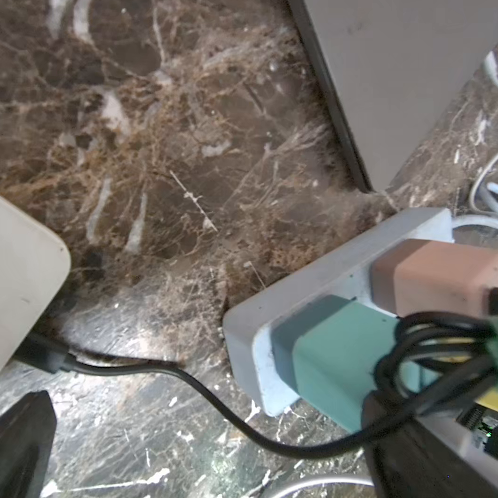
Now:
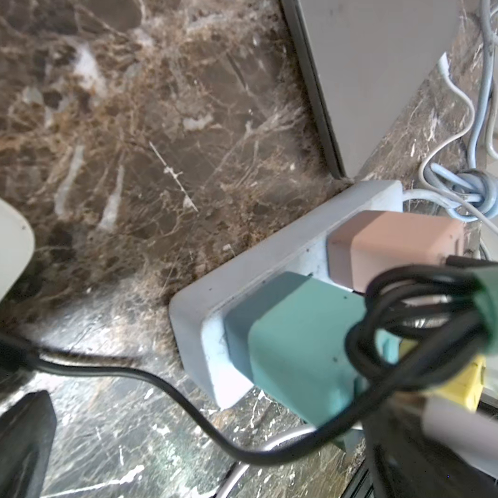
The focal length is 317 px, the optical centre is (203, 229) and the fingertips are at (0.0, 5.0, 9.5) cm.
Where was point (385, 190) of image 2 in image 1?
[432, 219]
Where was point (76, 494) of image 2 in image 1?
[107, 489]
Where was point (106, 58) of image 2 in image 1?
[129, 100]
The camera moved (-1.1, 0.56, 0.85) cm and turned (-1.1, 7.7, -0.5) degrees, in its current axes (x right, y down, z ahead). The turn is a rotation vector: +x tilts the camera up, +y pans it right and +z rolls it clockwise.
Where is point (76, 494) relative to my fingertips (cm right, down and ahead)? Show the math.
In image 1: (107, 489)
Lens distortion: small
Without the rotation = (107, 489) rotated by (1.1, -7.7, 0.5) degrees = (58, 491)
Shift in x = 58 − 76 = -18 px
Pixels from centre = 58 − 203 = -145 px
Depth = (focal length × move right − pixels from centre × move ahead) / shift = (317 × (-1.1) − (-145) × 0.85) / (-18) = (-348.7 − (-123.25)) / (-18) = -225.45 / (-18) = 12.5 cm
Right of the camera ≈ -5.1 cm
Down from the camera ≈ 9.8 cm
Offset = (right, down, depth) − fingertips = (-5.1, 9.8, 12.5) − (0.0, 5.0, 9.5) = (-5.1, 4.8, 3.0) cm
Is that point where the fingertips would close? no
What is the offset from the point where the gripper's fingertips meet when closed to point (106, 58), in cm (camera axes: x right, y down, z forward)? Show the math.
In image 1: (129, 100)
Lens distortion: small
Without the rotation = (129, 100) rotated by (1.1, -7.7, 0.5) degrees = (83, 86)
Shift in y = 86 − 58 = 28 px
Pixels from centre = 86 − 229 = -143 px
Depth = (focal length × move down − pixels from centre × move ahead) / shift = (317 × 0.56 − (-143) × 0.85) / 28 = (177.52 − (-121.55)) / 28 = 299.07 / 28 = 10.7 cm
Right of the camera ≈ -3.3 cm
Down from the camera ≈ -5.4 cm
Offset = (right, down, depth) − fingertips = (-3.3, -5.4, 10.7) − (0.0, 5.0, 9.5) = (-3.3, -10.4, 1.2) cm
Is that point where the fingertips would close? no
